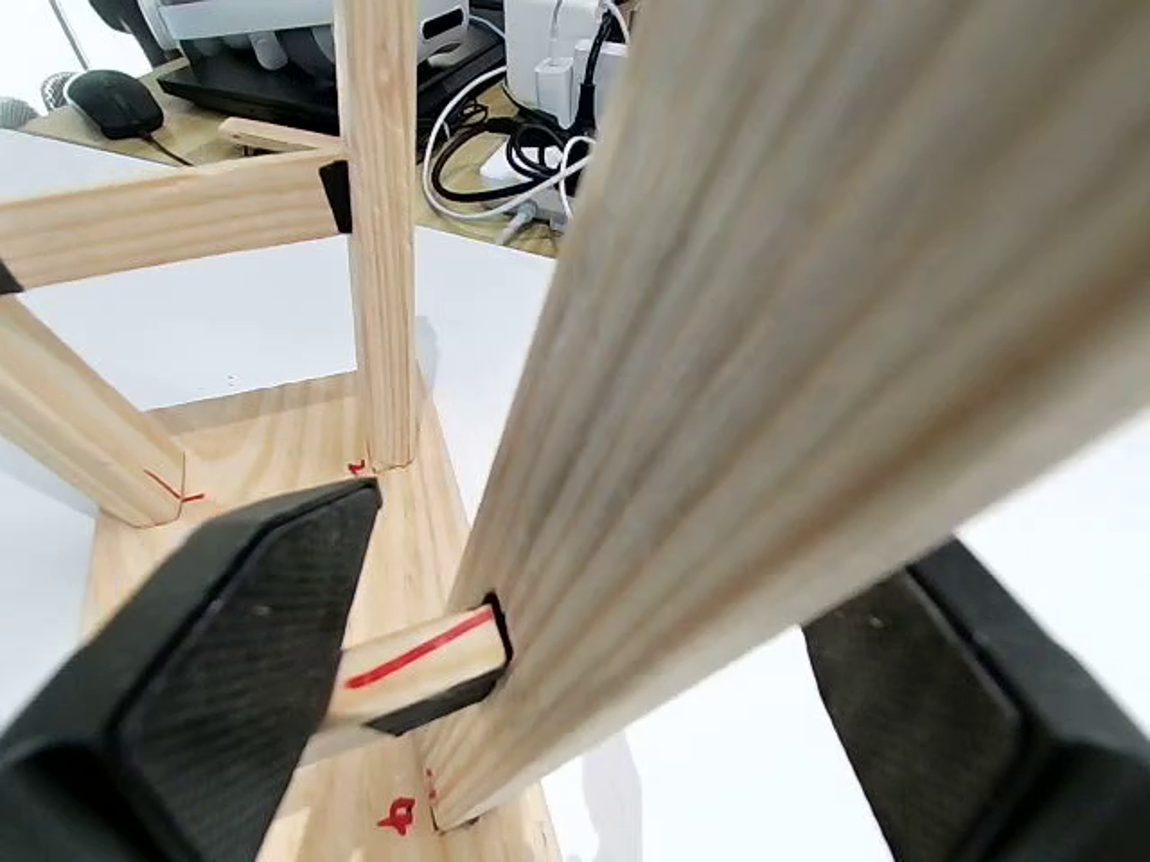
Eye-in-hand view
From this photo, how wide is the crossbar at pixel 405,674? 0.6 inches
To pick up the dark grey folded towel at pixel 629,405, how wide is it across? no dark grey folded towel in this image
